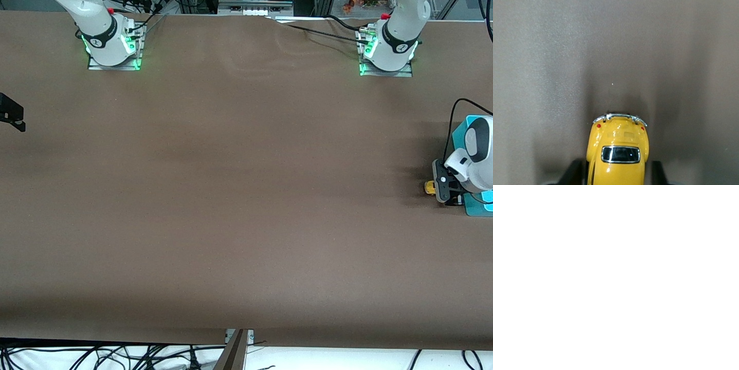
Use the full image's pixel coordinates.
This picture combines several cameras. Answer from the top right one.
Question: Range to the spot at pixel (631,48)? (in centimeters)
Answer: 14.8 centimeters.

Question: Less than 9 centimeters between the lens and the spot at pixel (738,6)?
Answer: No.

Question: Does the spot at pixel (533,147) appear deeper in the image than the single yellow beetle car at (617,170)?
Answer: Yes.

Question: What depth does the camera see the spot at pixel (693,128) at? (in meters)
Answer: 0.159 meters.

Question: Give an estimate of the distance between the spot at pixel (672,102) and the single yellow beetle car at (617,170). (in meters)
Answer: 0.070 meters.

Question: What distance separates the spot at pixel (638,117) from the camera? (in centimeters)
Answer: 15.2 centimeters.

